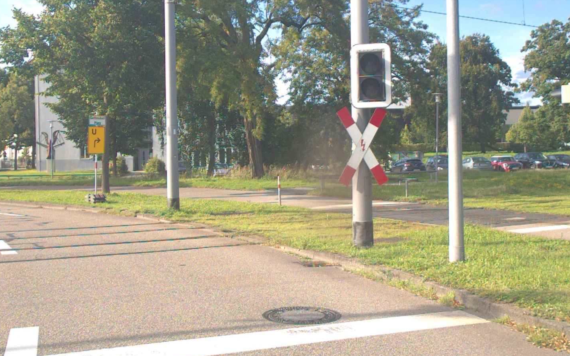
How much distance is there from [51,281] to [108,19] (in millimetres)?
14204

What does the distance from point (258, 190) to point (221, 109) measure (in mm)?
14416

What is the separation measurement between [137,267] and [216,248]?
2.13 meters

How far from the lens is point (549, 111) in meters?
75.0

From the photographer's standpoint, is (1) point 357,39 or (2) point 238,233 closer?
(2) point 238,233

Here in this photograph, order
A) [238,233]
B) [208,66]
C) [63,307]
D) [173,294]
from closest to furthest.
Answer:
[63,307] < [173,294] < [238,233] < [208,66]

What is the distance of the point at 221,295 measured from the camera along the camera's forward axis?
7357mm

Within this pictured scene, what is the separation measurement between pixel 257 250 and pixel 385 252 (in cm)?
227

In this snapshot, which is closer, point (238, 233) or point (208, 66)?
point (238, 233)

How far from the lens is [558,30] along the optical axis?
74.4 meters

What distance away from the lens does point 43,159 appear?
70727 mm

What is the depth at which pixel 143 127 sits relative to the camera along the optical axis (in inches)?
1492

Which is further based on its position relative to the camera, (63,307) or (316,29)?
(316,29)

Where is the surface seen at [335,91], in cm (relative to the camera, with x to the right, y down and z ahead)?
(284, -470, 3639)

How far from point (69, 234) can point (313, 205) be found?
347 inches

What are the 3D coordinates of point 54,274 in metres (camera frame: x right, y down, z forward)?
(-3.16, 1.26, 8.74)

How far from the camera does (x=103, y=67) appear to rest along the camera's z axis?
2231 centimetres

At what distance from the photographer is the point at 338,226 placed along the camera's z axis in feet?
48.8

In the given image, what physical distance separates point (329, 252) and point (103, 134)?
529 inches

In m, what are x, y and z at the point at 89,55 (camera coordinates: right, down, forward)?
(-6.66, -4.00, 21.56)

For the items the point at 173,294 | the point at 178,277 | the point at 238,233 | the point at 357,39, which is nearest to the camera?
the point at 173,294

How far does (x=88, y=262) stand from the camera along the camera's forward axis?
9.74 meters

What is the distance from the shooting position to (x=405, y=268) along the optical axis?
837cm
